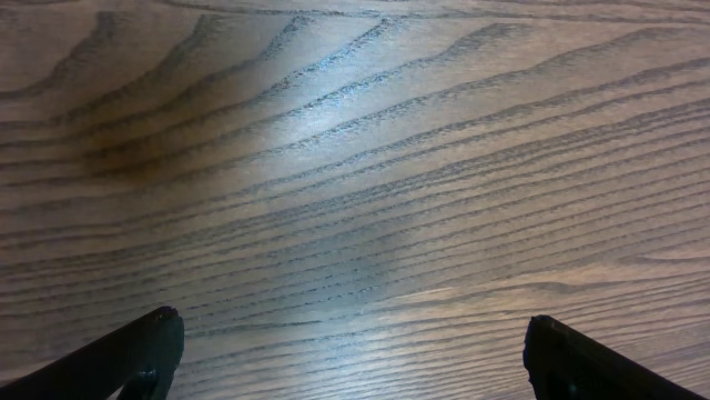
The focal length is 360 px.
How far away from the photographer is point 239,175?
138mm

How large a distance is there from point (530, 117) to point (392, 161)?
2.73 inches

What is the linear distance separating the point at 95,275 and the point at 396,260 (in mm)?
120

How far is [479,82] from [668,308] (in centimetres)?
19.7

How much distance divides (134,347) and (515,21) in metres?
0.173

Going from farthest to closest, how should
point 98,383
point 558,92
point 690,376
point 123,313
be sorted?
1. point 690,376
2. point 558,92
3. point 123,313
4. point 98,383

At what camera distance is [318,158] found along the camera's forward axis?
0.144 metres

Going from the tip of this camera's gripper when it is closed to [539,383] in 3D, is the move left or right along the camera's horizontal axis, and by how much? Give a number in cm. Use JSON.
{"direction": "right", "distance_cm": 4.6}

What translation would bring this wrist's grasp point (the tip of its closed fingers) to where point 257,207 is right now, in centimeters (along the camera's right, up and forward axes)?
(-3.8, 3.1, 4.7)

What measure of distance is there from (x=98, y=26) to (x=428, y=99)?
120mm

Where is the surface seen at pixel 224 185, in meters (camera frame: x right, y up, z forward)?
(-0.050, 0.006, 0.137)

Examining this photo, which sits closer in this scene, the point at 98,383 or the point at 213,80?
the point at 98,383

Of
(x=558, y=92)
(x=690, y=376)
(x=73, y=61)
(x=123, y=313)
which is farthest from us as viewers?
(x=690, y=376)

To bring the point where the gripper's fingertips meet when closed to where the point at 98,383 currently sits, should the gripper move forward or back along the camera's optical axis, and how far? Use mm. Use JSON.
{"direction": "back", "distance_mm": 30}

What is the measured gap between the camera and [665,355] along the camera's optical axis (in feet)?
0.766

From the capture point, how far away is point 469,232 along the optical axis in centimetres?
17.1

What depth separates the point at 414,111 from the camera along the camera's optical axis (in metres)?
0.149

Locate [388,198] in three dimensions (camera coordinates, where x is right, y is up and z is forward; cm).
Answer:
(1.4, 0.1, 15.6)

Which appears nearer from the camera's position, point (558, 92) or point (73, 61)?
point (73, 61)

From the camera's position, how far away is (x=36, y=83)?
115 millimetres

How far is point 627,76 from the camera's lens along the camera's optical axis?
6.77 inches

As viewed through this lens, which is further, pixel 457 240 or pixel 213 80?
pixel 457 240

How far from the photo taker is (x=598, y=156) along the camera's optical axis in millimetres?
179

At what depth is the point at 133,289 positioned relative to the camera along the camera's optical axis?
13.8 centimetres

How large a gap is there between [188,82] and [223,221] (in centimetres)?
5.2

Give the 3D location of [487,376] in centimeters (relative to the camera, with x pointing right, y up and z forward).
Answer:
(7.3, -9.7, 19.8)

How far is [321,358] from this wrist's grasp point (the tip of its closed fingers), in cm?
8.4
